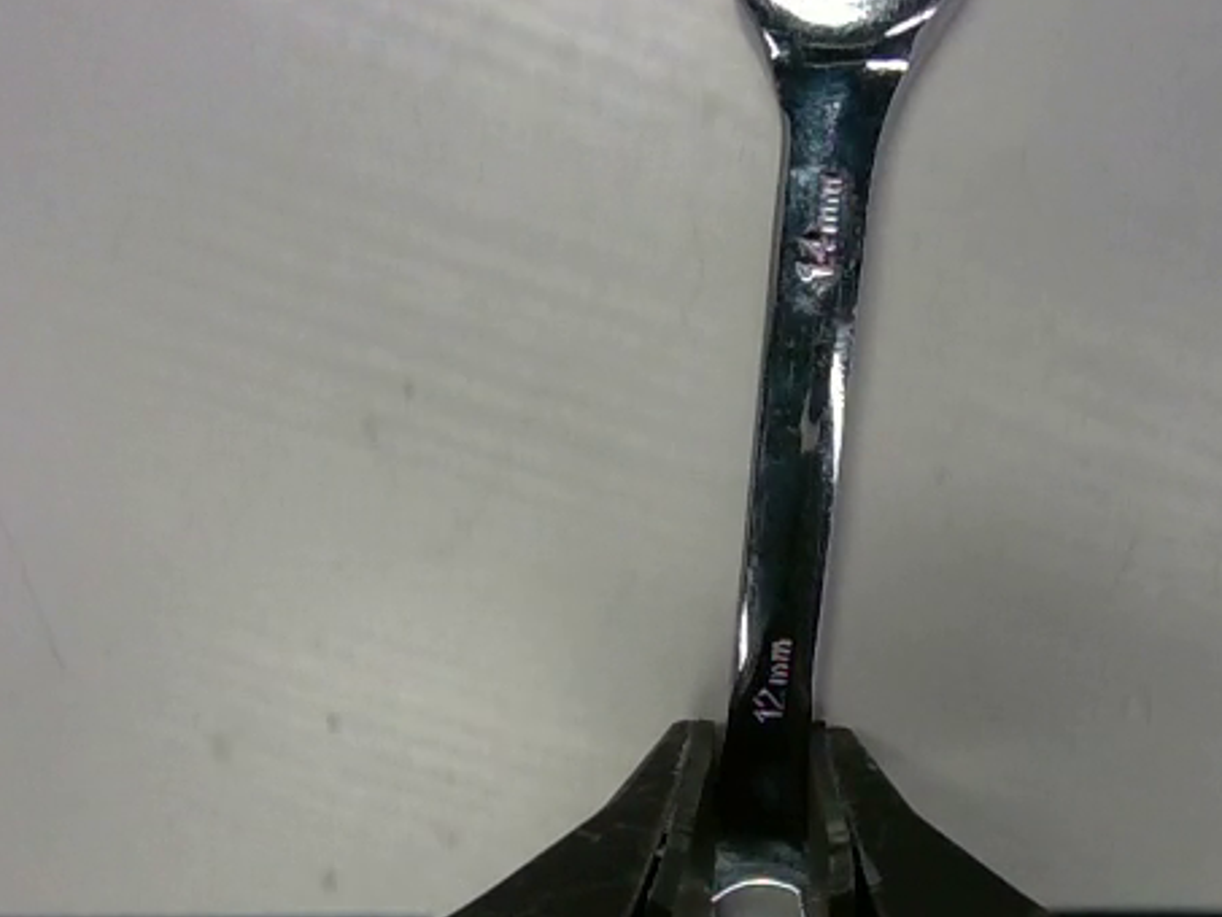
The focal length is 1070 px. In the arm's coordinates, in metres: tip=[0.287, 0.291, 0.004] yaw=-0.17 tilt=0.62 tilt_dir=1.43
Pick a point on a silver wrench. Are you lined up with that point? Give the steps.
Silver wrench: pixel (842, 22)
Where the gripper would land if it went straight down: (759, 748)
Gap right in the picture ≈ 0.011 m
Gap up in the picture ≈ 0.092 m
Picture right, in the arm's axes = (cos(yaw), sin(yaw)) = (cos(-0.17), sin(-0.17)) = (0.986, -0.169)
Picture up, in the arm's axes = (-sin(yaw), cos(yaw)) = (0.169, 0.986)
Move = gap right * picture right + gap up * picture up = 0.011 * (0.986, -0.169) + 0.092 * (0.169, 0.986) = (0.026, 0.089) m
Target = tip + move = (0.287, 0.291) + (0.026, 0.089) = (0.313, 0.380) m
Length of the move = sqrt(0.026^2 + 0.089^2) = 0.093 m
Lined up (within 0.02 m)? 0.093 >= 0.02, so no
